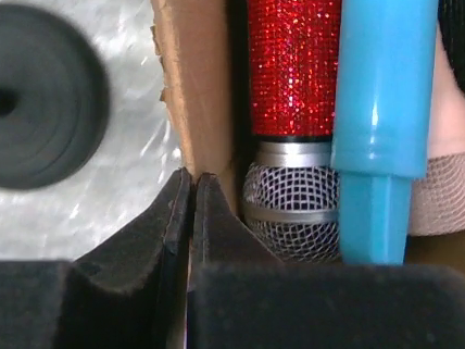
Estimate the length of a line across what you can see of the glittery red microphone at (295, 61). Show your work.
Actual size ~ 3.2 cm
Opposite edges: (250, 62), (336, 61)
Size in pixels = sqrt((336 - 250)**2 + (62 - 61)**2) = 86 px
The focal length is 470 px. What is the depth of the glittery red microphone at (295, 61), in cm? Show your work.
Depth = focal length * actual size / size in pixels = 470 * 3.2 / 86 = 17.5 cm
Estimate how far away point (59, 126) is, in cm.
26.5
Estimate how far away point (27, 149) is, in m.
0.270
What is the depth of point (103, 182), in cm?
28.2
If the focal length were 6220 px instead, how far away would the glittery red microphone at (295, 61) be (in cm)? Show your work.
Depth = focal length * actual size / size in pixels = 6220 * 3.2 / 86 = 231.4 cm
